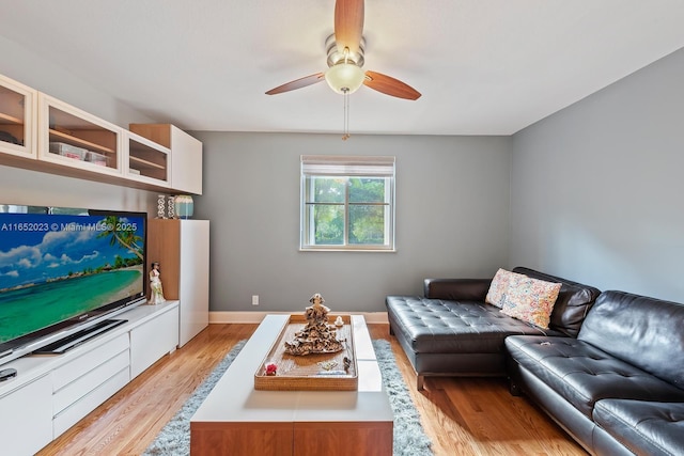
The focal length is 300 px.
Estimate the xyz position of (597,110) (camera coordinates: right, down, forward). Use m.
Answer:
(2.08, -0.96, 2.40)

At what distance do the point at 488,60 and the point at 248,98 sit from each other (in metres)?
1.91

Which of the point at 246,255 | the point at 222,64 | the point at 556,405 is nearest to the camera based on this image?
the point at 556,405

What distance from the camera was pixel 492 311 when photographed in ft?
9.04

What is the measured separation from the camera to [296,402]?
4.63 feet

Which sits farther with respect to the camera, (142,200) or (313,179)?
(313,179)

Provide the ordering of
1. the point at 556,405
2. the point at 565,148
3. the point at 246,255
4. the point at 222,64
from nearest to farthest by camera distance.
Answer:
the point at 556,405, the point at 222,64, the point at 565,148, the point at 246,255

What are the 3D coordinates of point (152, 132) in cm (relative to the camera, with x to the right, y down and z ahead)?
(-181, -91, 282)

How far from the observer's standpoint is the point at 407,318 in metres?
2.57

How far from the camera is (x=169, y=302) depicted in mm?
2773

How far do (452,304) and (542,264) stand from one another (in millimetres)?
1085

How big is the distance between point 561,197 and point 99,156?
3891 millimetres

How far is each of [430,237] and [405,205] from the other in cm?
50

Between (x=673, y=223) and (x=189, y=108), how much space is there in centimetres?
386

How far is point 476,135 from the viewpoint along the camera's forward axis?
3629mm

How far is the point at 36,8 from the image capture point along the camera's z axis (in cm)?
152

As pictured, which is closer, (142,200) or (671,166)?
(671,166)

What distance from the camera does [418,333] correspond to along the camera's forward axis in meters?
2.24

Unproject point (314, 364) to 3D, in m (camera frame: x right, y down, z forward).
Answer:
(-0.16, 0.79, 1.71)

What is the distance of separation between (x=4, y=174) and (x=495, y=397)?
349 cm

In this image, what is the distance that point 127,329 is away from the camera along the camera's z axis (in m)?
2.18

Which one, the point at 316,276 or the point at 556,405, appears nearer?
the point at 556,405

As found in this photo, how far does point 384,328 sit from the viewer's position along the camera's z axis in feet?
11.4
